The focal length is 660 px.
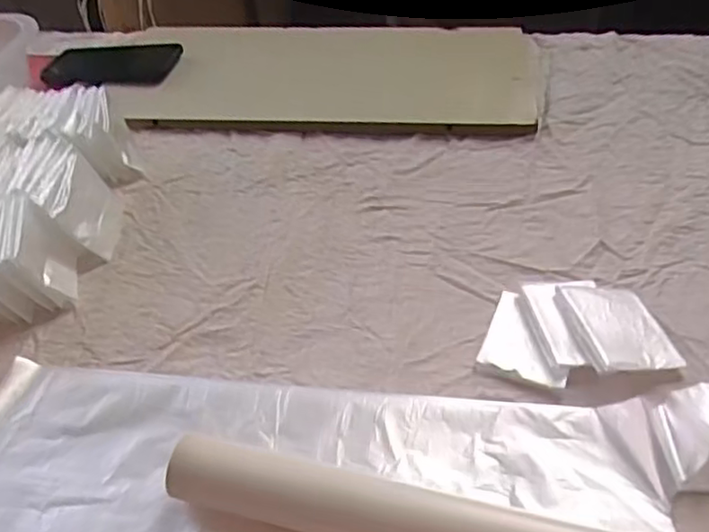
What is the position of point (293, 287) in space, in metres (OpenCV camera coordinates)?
(-0.050, 0.017, 0.542)

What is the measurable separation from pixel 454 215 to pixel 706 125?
11.59 inches

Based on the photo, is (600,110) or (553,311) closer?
(553,311)

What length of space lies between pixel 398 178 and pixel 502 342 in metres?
0.226

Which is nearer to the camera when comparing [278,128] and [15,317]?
[15,317]

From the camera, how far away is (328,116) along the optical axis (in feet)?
2.412

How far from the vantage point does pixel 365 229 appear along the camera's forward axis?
0.588 meters

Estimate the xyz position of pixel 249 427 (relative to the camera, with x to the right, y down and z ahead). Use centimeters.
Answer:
(-6.9, 10.6, 43.4)

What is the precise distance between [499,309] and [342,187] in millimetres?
212

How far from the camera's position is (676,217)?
57.4cm

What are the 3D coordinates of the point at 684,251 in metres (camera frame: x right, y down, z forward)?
(0.272, -0.012, 0.546)

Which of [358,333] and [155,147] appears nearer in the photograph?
[358,333]

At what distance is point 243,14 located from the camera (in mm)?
1595

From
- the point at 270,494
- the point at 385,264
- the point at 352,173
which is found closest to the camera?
the point at 270,494

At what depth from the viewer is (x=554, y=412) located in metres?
0.432

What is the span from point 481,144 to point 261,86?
272mm

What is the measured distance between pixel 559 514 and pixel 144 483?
253mm

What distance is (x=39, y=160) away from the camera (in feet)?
1.928

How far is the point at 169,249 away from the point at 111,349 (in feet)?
0.373

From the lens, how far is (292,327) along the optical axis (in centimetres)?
51.1

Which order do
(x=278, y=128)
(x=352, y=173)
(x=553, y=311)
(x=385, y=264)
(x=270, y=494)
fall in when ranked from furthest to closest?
(x=278, y=128)
(x=352, y=173)
(x=385, y=264)
(x=553, y=311)
(x=270, y=494)

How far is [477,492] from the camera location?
399mm

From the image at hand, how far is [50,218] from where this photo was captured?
0.545 metres
